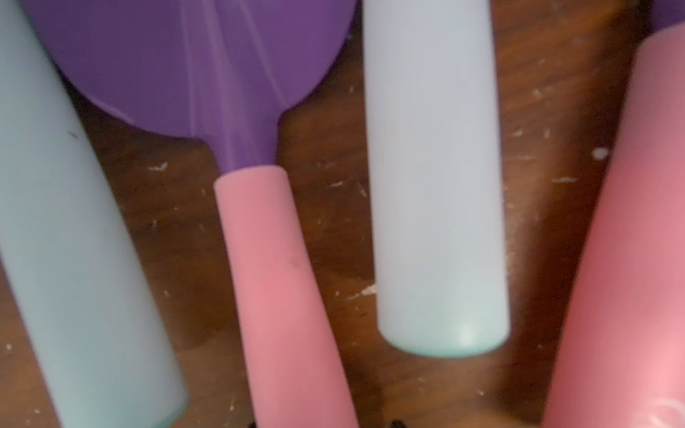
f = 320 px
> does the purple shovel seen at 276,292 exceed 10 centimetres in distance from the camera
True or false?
False.
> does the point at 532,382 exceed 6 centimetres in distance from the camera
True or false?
True.
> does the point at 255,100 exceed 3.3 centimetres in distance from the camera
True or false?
True.
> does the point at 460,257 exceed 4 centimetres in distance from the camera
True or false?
True.
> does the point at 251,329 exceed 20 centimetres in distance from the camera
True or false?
False.
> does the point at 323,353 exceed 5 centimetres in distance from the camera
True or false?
True.
